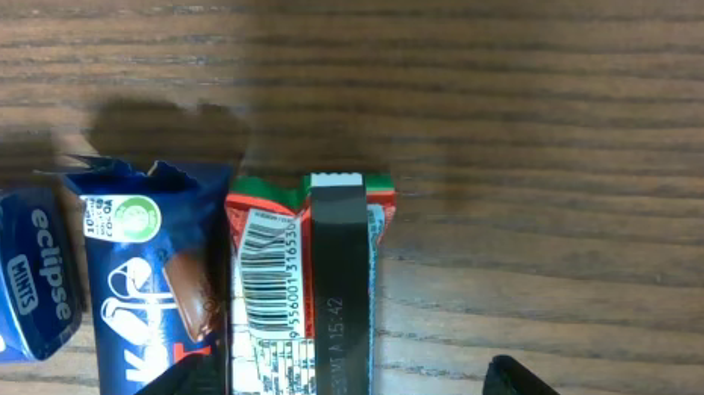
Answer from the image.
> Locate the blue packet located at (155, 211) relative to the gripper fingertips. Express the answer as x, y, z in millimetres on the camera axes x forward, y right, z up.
(11, -41, 33)
